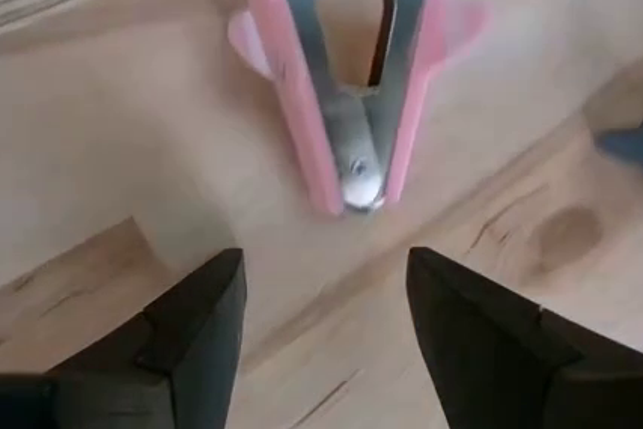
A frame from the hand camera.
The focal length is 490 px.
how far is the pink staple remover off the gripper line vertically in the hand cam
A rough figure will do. Up: 32 mm.
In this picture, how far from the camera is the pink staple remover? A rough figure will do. ~101 mm.
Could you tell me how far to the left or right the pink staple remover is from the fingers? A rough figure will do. Right: 3 mm.
